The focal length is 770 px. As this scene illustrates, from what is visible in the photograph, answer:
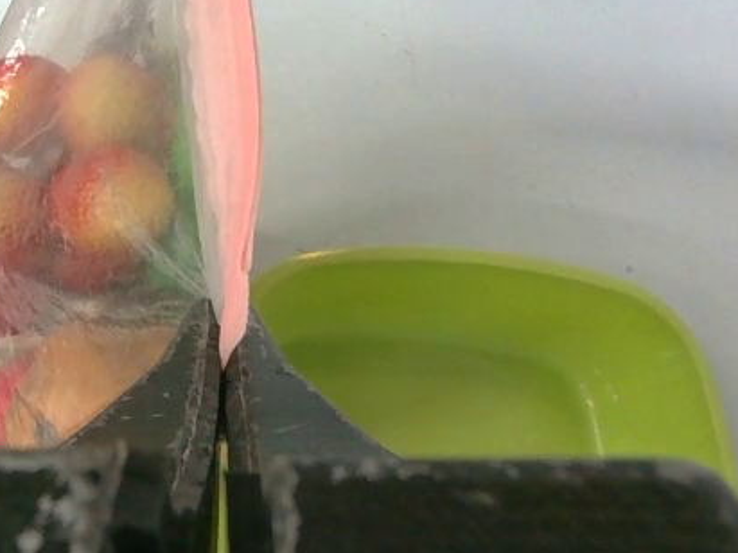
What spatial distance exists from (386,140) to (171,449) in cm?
46.2

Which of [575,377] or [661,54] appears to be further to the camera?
[661,54]

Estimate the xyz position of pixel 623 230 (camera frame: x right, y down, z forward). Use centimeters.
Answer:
(17.3, -3.3, 57.6)

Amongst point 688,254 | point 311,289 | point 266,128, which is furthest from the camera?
point 688,254

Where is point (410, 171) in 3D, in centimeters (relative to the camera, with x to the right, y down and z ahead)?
(2.5, -7.0, 52.4)

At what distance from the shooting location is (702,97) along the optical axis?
64.5cm

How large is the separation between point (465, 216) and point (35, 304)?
36.1 cm

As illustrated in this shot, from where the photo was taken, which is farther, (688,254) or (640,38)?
(640,38)

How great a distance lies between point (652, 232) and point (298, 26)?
288 millimetres

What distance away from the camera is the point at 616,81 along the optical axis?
61.7 cm

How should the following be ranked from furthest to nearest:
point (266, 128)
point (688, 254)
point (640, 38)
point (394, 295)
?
point (640, 38), point (688, 254), point (266, 128), point (394, 295)

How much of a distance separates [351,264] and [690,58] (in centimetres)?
39.8

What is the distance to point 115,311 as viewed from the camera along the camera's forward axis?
7.75 inches

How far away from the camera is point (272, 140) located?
19.42 inches

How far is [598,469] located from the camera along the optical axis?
3.7cm

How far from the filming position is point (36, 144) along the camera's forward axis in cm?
22.1

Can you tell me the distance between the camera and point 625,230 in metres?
0.577

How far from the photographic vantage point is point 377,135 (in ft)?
1.716

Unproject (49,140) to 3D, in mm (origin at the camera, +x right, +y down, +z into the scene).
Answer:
(-97, -41, 220)

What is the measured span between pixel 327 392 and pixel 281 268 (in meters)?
0.098

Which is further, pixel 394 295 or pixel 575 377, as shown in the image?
pixel 575 377

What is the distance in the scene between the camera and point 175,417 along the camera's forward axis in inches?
3.39

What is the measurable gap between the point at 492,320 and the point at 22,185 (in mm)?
323
